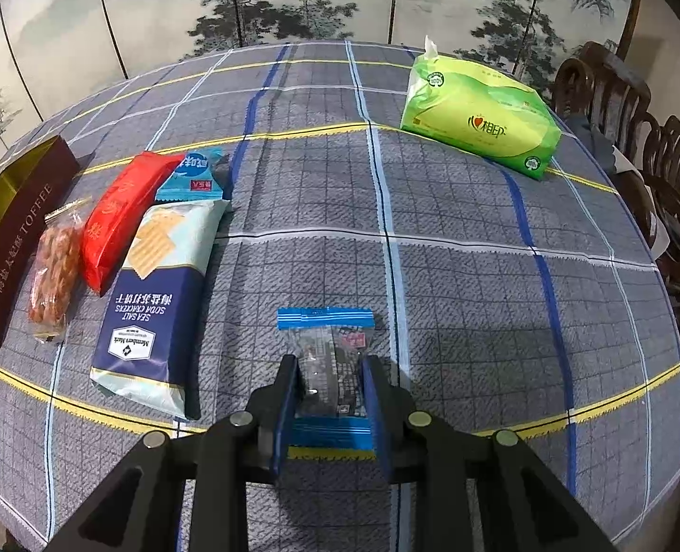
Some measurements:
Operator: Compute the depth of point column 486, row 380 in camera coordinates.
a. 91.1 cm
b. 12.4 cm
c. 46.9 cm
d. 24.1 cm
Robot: b
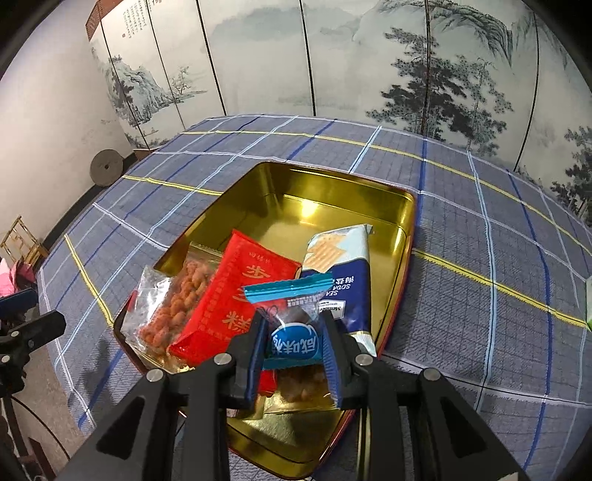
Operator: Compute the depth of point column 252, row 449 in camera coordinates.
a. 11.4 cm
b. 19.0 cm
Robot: a
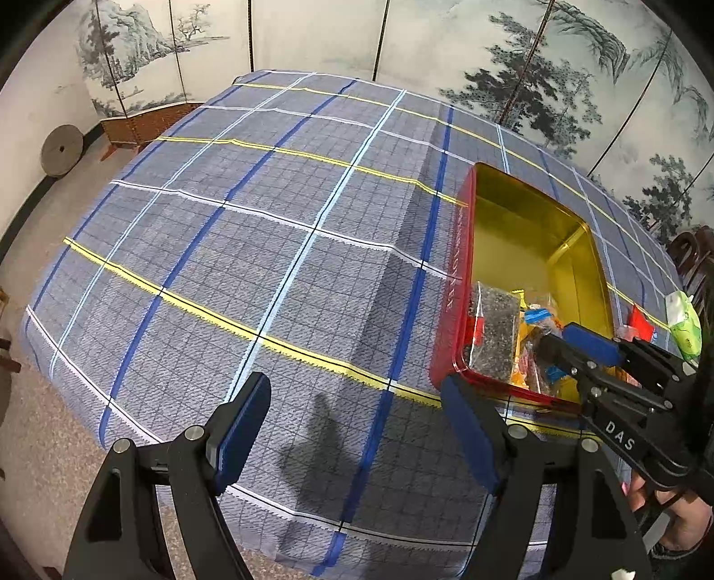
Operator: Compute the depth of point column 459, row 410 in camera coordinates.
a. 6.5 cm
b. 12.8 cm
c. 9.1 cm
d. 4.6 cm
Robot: c
